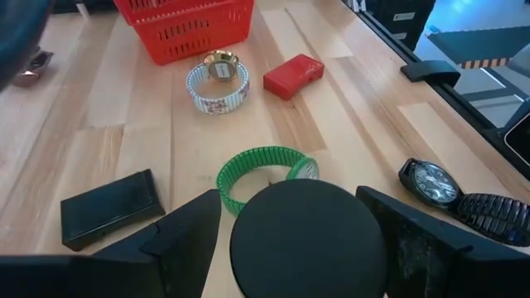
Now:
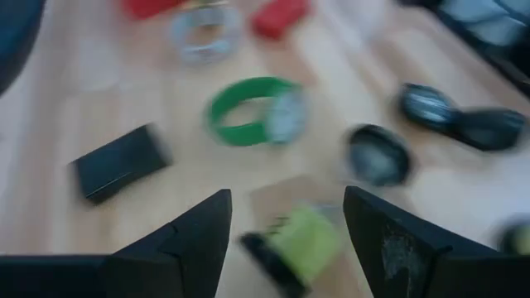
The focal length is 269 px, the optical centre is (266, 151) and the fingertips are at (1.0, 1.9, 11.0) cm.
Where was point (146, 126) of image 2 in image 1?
[150, 170]
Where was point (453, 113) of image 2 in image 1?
[457, 196]
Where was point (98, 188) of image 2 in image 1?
[81, 234]
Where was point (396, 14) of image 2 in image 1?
[402, 86]
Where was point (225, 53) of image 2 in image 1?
[237, 105]
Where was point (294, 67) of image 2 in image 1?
[301, 127]
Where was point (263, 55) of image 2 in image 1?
[273, 112]
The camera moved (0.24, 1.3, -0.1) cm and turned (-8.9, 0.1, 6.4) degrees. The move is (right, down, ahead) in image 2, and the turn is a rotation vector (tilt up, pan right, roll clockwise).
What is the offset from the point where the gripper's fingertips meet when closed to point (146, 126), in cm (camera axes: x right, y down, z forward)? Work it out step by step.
Match in image 1: (150, 170)
Lens distortion: small, but the shift is too small to rely on once the turn is undone
Estimated depth ≈ 20.0 cm
Right of the camera = (x − centre x) × depth ÷ focal length = (146 − 266) × 20.0 ÷ 269 = -8.9 cm
Down from the camera = (y − centre y) × depth ÷ focal length = (126 − 151) × 20.0 ÷ 269 = -1.9 cm
From the fingertips = (right, down, depth) − fingertips = (-8.9, -1.9, 20.0) − (1.0, 1.9, 11.0) = (-9.9, -3.8, 9.0) cm
Between the fingers? no
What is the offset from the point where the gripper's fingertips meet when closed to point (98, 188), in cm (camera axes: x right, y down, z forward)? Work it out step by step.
Match in image 1: (81, 234)
Lens distortion: small
With the camera's turn undone = (81, 234) rotated by (8.9, -0.1, -6.4) degrees = (95, 209)
Disparity in y = 209 − 188 = 21 px
Pixels from centre = 209 − 151 = 58 px
Depth = (focal length × move down − pixels from centre × move ahead) ÷ disparity = (269 × 1.3 − 58 × (-0.1)) ÷ 21 = (349.7 − (-5.8)) ÷ 21 = 355.5 ÷ 21 = 16.9 cm
Right of the camera = (x − centre x) × depth ÷ focal length = (98 − 266) × 16.9 ÷ 269 = -10.6 cm
Down from the camera = (y − centre y) × depth ÷ focal length = (188 − 151) × 16.9 ÷ 269 = 2.3 cm
From the fingertips = (right, down, depth) − fingertips = (-10.6, 2.3, 16.9) − (1.0, 1.9, 11.0) = (-11.6, 0.4, 5.9) cm
Between the fingers? no
